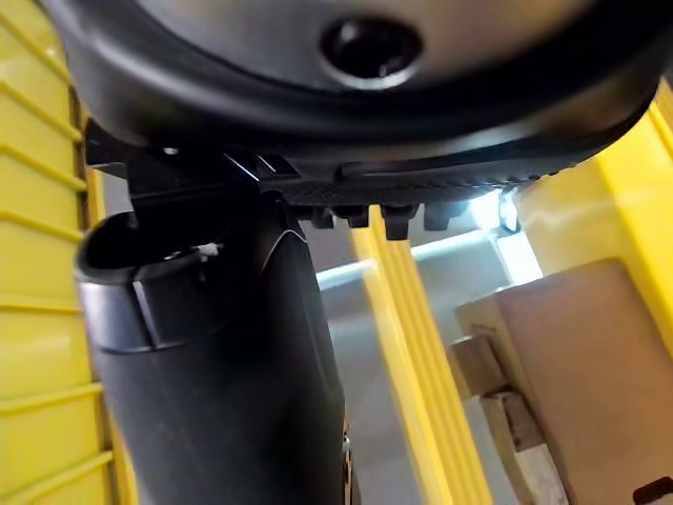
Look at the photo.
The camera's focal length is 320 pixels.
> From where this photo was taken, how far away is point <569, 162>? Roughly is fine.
0.07 m.
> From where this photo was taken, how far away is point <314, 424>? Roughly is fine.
0.07 m.
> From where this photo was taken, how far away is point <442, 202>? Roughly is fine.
0.09 m.
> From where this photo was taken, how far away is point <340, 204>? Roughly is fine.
0.09 m.
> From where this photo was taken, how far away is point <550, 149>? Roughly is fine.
0.06 m.
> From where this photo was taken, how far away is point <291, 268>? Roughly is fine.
0.06 m.
